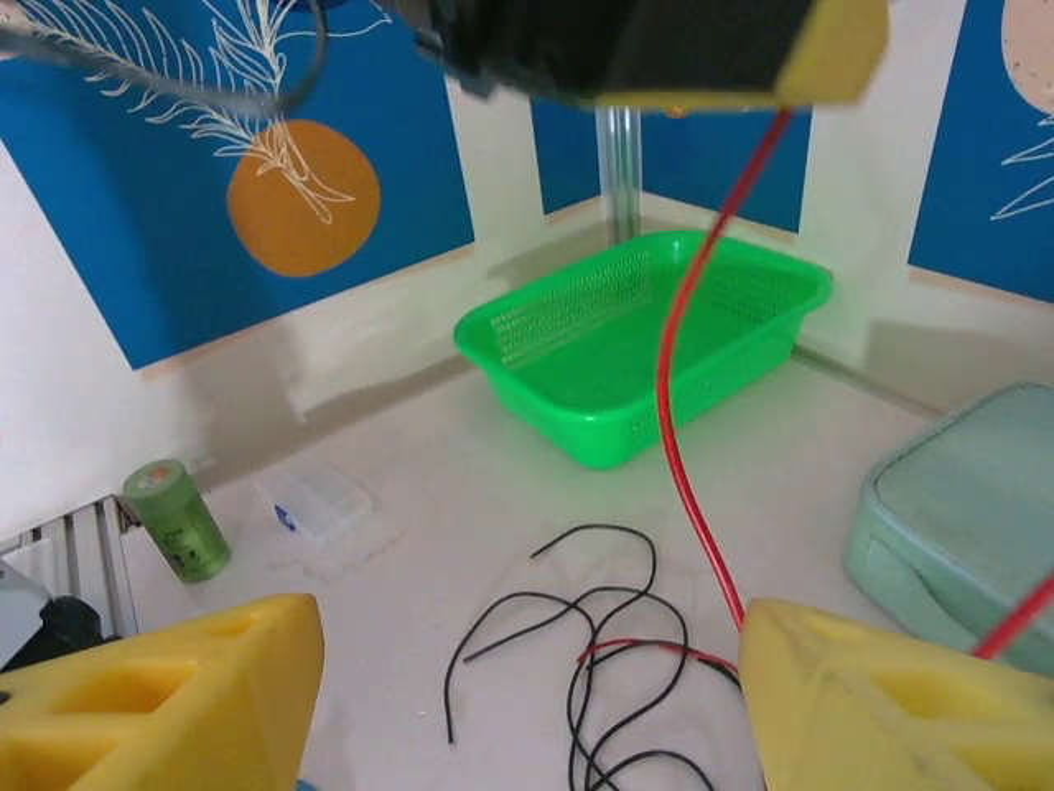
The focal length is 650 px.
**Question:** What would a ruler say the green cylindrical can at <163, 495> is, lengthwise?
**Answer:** ~11.5cm

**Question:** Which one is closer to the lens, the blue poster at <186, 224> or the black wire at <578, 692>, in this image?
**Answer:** the black wire

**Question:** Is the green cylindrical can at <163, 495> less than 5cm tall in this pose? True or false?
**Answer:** false

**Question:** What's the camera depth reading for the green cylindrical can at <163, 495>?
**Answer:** ~52.7cm

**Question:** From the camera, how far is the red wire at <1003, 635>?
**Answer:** ~36.4cm

